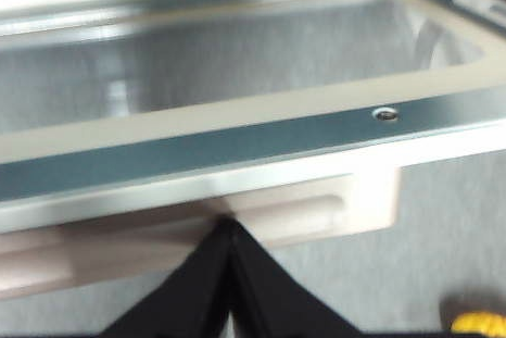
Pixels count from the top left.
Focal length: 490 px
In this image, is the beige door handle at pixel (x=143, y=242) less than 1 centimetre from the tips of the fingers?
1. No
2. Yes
1

